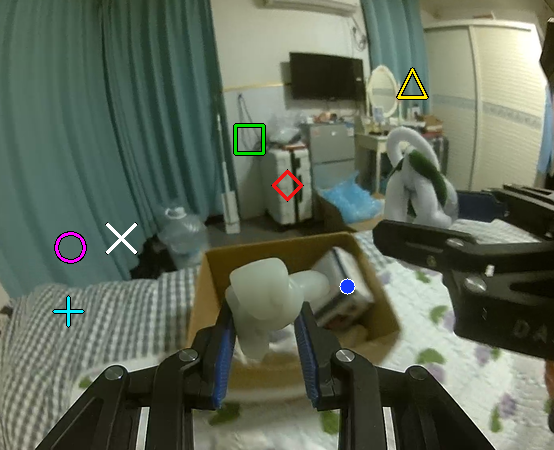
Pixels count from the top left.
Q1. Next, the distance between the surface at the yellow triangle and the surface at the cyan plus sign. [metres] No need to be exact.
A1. about 3.1 m

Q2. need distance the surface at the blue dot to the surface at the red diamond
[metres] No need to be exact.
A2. about 1.6 m

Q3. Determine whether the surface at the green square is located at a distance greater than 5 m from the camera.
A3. no

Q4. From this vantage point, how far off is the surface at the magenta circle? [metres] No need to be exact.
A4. about 0.8 m

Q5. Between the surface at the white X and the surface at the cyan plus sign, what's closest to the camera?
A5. the surface at the cyan plus sign

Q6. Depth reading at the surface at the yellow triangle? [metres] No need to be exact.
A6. about 2.0 m

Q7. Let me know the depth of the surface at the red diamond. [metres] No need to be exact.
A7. about 1.8 m

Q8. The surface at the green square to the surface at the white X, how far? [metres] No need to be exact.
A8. about 1.3 m

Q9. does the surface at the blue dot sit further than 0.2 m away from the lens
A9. yes

